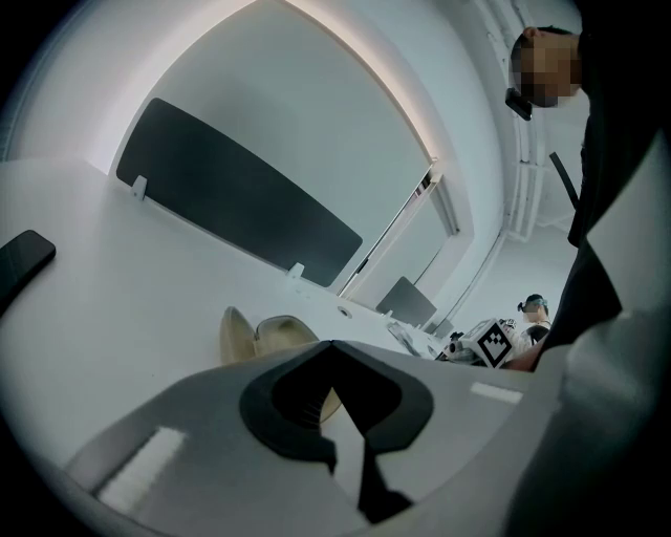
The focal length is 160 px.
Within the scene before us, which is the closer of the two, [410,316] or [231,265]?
[231,265]

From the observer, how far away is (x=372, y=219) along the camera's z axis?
31.58 inches

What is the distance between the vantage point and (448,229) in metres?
1.280

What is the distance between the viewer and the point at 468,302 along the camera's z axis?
6.534 ft

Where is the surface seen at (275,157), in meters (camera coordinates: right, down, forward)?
(-0.206, -0.390, 0.487)

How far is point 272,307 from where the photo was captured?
0.321 meters

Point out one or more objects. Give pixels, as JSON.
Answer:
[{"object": "case", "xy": [281, 334]}]

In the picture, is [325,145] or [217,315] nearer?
[217,315]

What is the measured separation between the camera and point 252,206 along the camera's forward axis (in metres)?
0.383

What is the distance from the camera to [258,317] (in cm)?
26.9

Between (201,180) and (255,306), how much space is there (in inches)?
13.48

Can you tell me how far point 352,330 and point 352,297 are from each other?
618 millimetres

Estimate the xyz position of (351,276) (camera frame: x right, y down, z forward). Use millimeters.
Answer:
(120, 65, 991)

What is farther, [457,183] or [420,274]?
[420,274]

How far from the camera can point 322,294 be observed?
1.895 ft

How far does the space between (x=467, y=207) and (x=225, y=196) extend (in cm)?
148.5

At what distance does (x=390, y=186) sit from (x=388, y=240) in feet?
1.254

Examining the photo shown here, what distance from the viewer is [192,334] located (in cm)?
15.3
